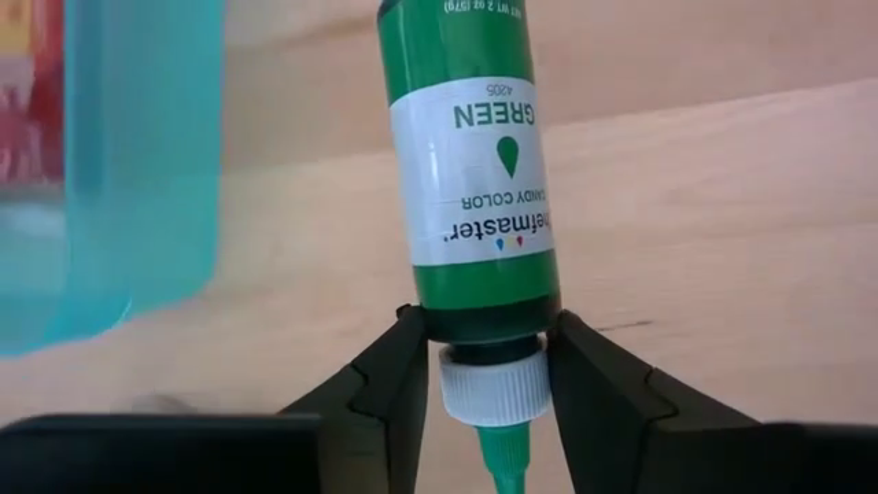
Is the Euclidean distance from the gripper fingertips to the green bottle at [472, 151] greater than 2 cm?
yes
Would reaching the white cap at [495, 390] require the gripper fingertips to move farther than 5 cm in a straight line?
no
